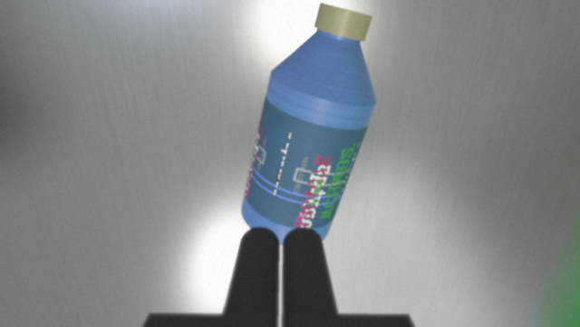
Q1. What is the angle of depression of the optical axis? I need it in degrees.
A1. 64 degrees.

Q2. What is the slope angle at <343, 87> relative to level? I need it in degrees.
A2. 38 degrees.

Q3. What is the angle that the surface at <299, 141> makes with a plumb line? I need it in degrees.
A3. 75 degrees.

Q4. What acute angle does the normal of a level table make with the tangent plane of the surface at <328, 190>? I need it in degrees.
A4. 58 degrees.

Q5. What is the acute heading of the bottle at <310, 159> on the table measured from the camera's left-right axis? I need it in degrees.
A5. 76 degrees.

